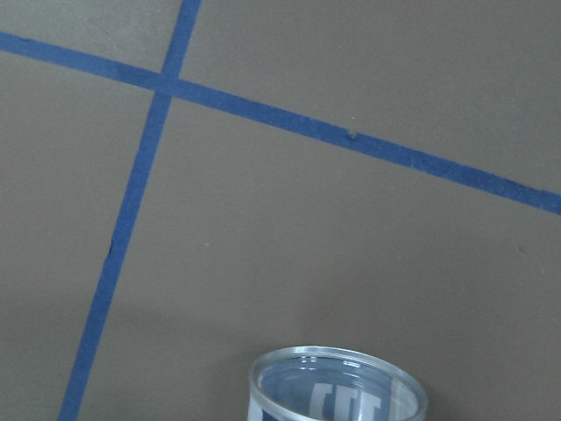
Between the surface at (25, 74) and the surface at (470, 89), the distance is 0.240 meters.
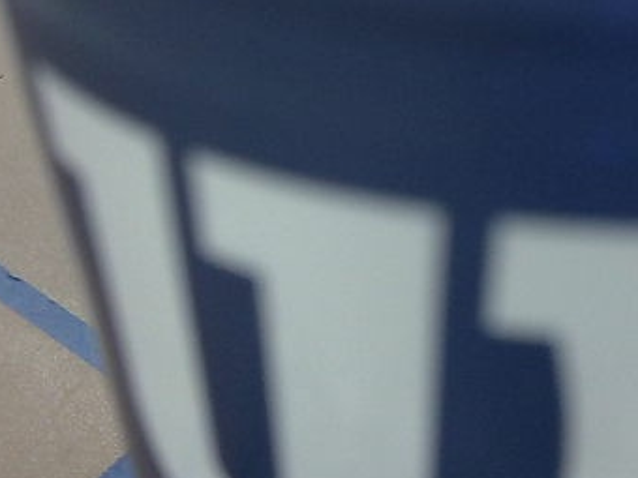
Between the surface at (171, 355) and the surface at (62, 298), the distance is 0.138 meters.
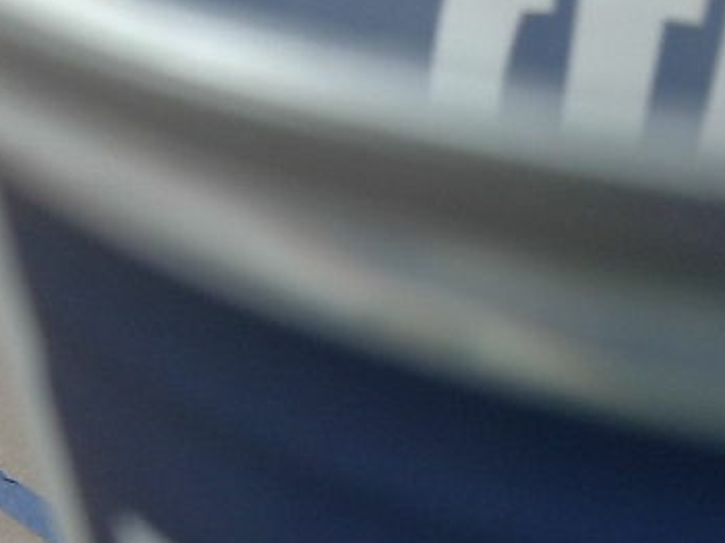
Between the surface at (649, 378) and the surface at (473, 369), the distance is 0.024 meters.
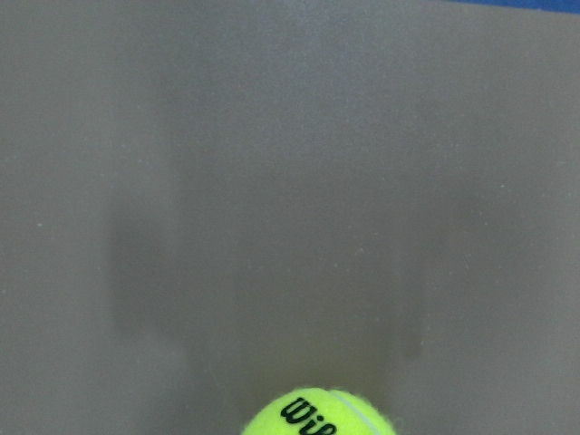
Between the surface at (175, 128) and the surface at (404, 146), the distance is 0.103 meters.
